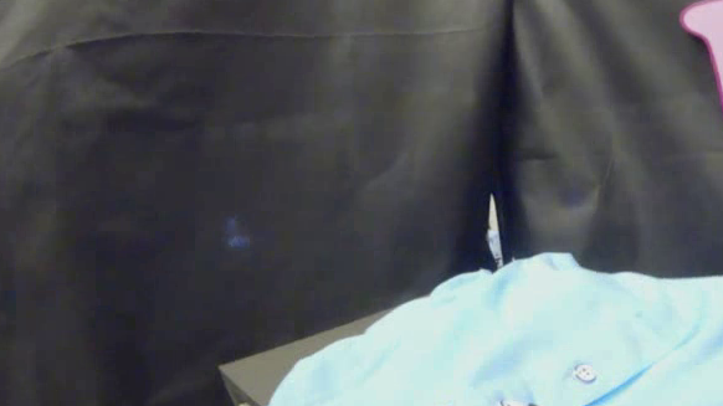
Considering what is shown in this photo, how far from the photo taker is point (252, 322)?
1.311 feet

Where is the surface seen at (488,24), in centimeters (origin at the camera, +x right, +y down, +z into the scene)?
(15.5, -29.8, 51.1)

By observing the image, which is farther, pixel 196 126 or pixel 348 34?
pixel 348 34

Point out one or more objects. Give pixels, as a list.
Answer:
- light blue buttoned shirt (568,353)

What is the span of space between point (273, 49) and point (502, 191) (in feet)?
1.319

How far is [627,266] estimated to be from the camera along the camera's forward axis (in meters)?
0.491

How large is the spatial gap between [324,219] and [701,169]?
47.2 cm

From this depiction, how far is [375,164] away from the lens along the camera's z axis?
18.12 inches

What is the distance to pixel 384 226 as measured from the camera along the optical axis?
1.537 ft

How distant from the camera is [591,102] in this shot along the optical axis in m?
0.500

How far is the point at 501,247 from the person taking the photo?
1.982 feet

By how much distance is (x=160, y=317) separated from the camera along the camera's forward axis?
362mm

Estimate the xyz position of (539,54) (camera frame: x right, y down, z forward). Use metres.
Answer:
(0.245, -0.269, 0.538)

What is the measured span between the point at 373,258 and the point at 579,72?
1.366ft

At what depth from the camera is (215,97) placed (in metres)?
0.391

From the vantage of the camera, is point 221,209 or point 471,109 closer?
point 221,209

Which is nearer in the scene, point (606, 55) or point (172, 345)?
point (172, 345)

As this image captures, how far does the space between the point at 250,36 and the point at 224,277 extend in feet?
0.929
